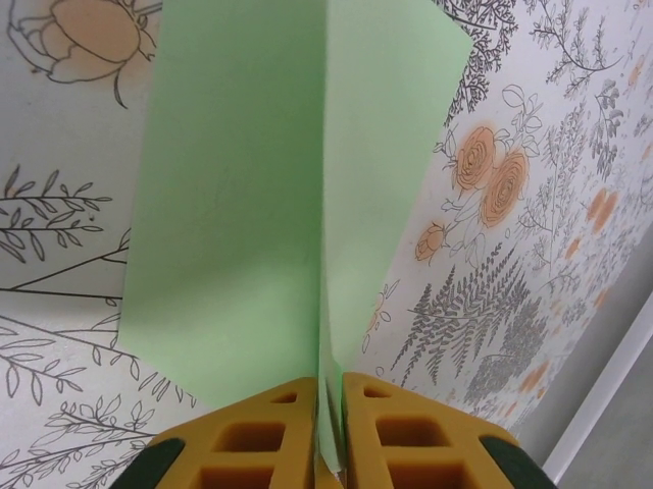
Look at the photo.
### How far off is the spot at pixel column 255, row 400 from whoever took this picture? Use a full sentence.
Relative to the camera, the spot at pixel column 255, row 400 sits at a depth of 3.0 inches.

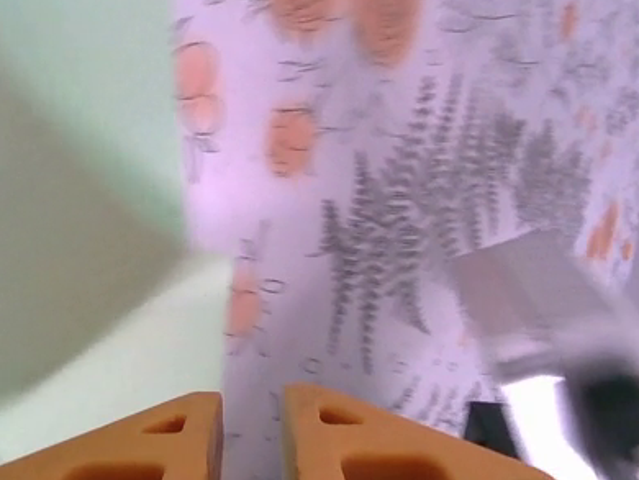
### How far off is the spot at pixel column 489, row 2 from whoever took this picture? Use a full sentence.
Relative to the camera, the spot at pixel column 489, row 2 sits at a depth of 9.5 inches.

